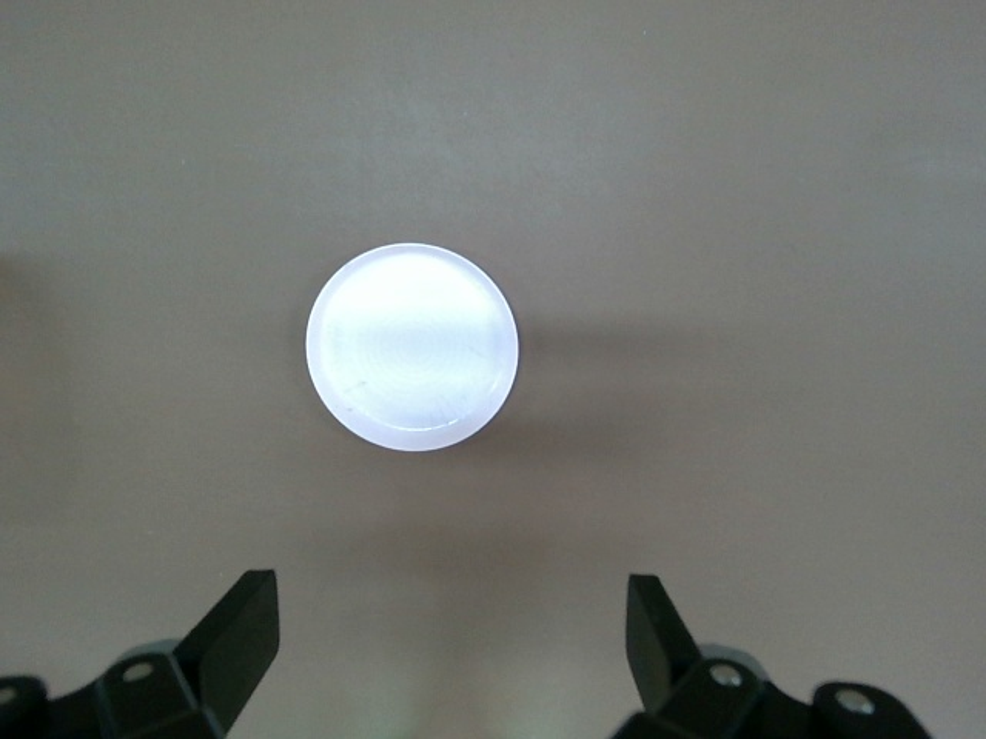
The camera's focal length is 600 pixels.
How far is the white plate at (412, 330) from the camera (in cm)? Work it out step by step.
Actual size ≈ 18.4 cm
Opposite edges: (307, 347), (518, 347)
Size in pixels = 518 − 307 = 211 px
Depth = focal length × actual size / size in pixels = 600 × 18.4 / 211 = 52.3 cm
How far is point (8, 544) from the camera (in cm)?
57.1
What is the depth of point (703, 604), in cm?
59.0
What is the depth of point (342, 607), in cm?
59.0
